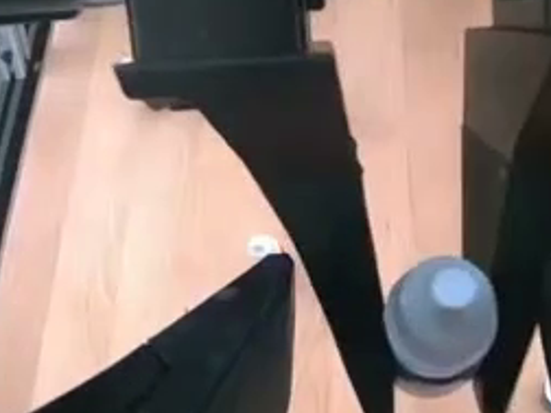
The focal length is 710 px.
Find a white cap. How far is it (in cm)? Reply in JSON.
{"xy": [442, 309], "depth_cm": 10.2}
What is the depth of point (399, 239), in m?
0.43
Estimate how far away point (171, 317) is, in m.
0.44
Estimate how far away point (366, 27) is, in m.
0.50
